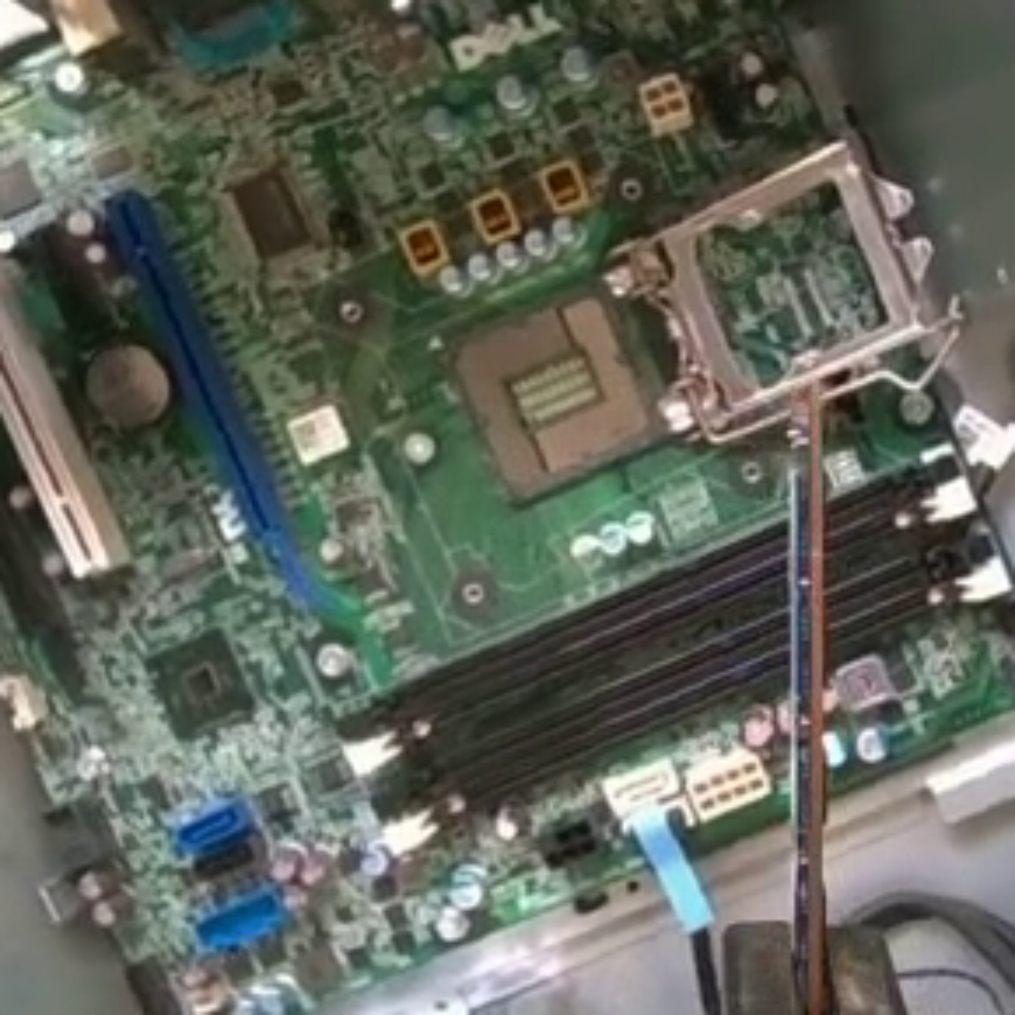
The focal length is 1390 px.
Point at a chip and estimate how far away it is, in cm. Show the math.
Pixel: (267, 204)
Edges: (256, 177), (288, 254)
Apparent size = sqrt((288 - 256)**2 + (254 - 177)**2) = 83 px
True size ~ 2.1 cm
Distance from the camera = focal length * true size / apparent size = 1390 * 2.1 / 83 = 35.2 cm
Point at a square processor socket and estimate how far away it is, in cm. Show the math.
Pixel: (554, 386)
Edges: (523, 316), (592, 469)
Apparent size = sqrt((592 - 523)**2 + (469 - 316)**2) = 168 px
True size ~ 4.1 cm
Distance from the camera = focal length * true size / apparent size = 1390 * 4.1 / 168 = 33.9 cm
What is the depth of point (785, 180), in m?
0.319
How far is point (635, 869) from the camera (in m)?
0.352
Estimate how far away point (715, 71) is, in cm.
33.6
